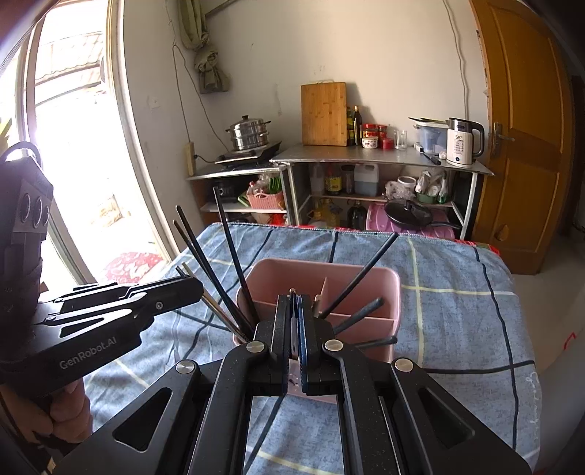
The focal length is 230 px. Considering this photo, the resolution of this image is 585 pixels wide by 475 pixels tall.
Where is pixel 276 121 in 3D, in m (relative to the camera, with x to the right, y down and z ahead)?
(-0.104, -0.910, 1.476)

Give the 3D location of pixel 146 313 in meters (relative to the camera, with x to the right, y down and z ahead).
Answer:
(-0.079, 0.037, 0.100)

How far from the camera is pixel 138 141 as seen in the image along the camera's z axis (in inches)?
39.62

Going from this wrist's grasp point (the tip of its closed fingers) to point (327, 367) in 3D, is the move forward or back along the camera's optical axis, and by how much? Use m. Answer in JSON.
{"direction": "back", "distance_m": 0.057}

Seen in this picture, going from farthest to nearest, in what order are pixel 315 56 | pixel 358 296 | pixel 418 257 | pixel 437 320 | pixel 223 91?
pixel 223 91 → pixel 315 56 → pixel 418 257 → pixel 437 320 → pixel 358 296

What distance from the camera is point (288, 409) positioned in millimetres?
220

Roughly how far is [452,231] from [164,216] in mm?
1783

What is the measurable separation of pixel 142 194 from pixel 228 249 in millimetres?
1084

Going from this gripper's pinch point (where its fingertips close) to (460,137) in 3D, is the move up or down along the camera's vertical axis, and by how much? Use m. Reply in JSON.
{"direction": "up", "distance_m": 0.544}

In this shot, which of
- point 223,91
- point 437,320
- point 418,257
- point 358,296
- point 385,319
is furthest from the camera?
point 223,91

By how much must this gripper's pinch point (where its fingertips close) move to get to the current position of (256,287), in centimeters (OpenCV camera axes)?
(-3.8, 0.8, 10.4)

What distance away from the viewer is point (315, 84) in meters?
1.21

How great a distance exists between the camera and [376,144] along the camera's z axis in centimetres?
120.4

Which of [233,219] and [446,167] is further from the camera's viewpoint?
[233,219]

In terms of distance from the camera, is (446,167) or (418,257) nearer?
(418,257)

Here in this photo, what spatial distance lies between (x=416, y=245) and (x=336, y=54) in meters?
1.40

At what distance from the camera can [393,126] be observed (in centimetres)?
120.9

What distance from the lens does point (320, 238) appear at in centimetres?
50.5

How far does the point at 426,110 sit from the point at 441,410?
1.59 m

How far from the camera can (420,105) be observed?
3.467 ft

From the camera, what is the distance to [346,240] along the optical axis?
1.598 feet

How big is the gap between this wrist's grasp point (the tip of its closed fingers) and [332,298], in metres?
0.12

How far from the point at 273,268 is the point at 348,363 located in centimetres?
18.3

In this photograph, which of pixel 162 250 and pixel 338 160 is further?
pixel 162 250

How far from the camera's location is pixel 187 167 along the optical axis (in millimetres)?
1378

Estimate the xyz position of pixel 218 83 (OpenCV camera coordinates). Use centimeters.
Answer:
(-55.7, -124.6, 133.7)

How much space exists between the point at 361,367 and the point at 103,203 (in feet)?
14.40
